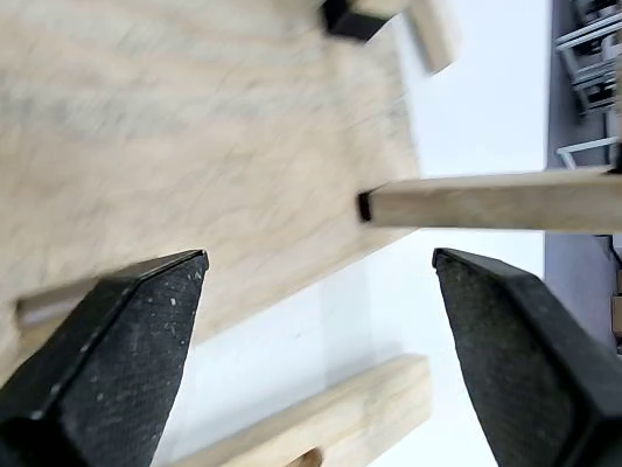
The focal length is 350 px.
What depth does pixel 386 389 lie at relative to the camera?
175 millimetres

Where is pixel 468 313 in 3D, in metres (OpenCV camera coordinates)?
(0.037, 0.019, 0.082)

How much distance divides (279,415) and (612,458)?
0.120 meters

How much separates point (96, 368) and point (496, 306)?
0.072m

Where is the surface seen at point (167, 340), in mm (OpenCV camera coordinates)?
(-32, 24, 79)

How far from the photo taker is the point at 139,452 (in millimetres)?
68

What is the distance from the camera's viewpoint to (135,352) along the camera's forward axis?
0.219 feet

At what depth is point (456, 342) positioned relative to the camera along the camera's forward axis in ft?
0.290

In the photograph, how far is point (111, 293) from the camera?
0.067 m

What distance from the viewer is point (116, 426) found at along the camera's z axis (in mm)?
62

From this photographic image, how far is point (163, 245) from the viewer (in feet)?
0.386

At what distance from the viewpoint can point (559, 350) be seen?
54mm

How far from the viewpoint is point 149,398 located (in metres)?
0.072

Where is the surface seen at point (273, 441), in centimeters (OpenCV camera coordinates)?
(-1.4, 7.7, 13.0)

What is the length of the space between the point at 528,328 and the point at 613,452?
0.019 m
